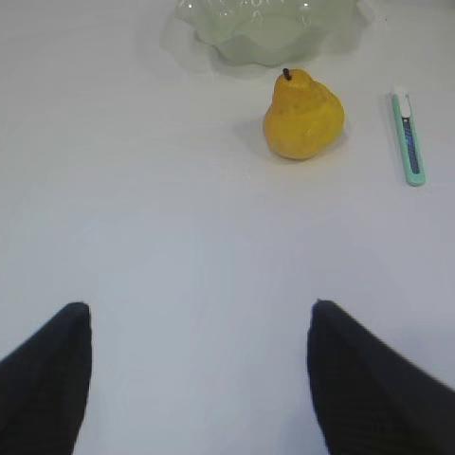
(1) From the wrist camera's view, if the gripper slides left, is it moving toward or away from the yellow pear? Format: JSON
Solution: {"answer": "away from"}
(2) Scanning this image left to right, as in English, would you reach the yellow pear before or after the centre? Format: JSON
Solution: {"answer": "after"}
